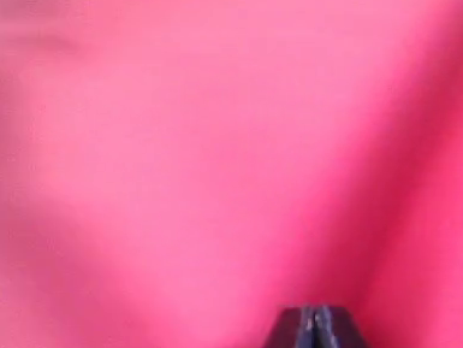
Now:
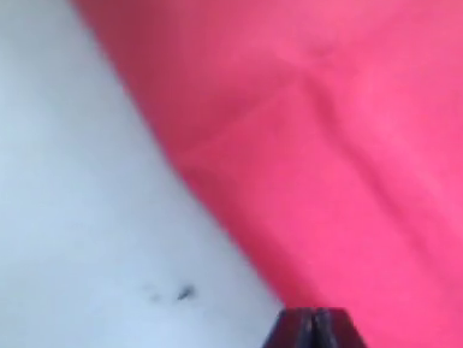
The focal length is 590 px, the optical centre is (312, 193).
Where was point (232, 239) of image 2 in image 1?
out of view
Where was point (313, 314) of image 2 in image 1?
on the gripper
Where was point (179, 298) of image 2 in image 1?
out of view
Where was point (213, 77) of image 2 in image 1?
out of view
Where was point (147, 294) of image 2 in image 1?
out of view
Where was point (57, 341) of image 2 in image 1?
out of view
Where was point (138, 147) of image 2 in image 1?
out of view
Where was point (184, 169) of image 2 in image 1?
out of view
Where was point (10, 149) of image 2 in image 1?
out of view
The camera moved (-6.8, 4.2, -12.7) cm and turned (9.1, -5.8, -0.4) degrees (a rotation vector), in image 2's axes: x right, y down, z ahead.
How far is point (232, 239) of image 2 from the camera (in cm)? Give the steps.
In image 1: out of view, so can't triangulate
Depth by eye ≈ 24.8 cm
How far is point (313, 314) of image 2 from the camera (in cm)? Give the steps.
In image 1: it moves with the camera, so can't triangulate
Depth by eye ≈ 11.2 cm
